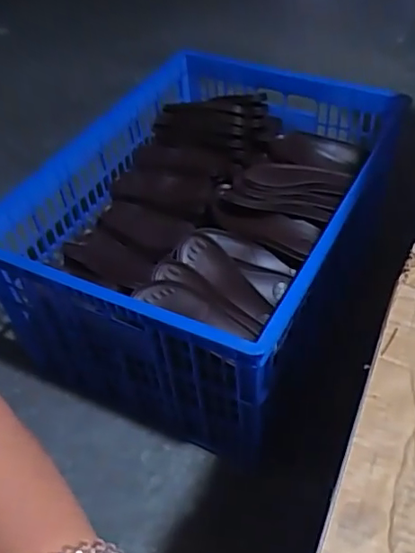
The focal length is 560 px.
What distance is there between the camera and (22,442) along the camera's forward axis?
347 millimetres

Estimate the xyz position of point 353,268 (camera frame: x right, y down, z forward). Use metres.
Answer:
(0.269, -0.015, 1.022)

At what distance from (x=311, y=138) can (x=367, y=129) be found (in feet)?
0.464

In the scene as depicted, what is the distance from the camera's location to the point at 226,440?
1.175m

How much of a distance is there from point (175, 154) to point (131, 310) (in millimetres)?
596

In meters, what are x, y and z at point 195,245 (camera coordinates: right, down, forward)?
(-0.022, -0.058, 1.039)

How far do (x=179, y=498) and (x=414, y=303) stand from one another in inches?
34.54

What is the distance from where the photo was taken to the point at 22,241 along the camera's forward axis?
1188 mm

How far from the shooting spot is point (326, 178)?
1.207 m

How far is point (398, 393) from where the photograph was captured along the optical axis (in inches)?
14.40

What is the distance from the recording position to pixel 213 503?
44.37 inches

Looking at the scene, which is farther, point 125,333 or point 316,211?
point 316,211

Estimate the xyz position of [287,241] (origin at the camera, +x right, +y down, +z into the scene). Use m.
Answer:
(0.158, -0.068, 1.094)

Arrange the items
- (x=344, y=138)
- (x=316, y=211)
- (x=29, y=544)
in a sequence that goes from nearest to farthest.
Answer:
(x=29, y=544) < (x=316, y=211) < (x=344, y=138)

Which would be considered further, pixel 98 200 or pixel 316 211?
pixel 98 200

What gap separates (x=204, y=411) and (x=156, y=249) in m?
0.380

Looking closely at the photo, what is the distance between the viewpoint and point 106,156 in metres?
1.357

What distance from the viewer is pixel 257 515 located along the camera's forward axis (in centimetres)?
109.9

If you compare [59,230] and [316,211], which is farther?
[59,230]

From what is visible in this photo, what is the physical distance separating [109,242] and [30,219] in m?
0.176

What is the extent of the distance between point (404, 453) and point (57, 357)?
100.3 centimetres

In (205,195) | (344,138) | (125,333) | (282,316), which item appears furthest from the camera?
(344,138)

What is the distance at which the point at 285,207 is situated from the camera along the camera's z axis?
1158 mm
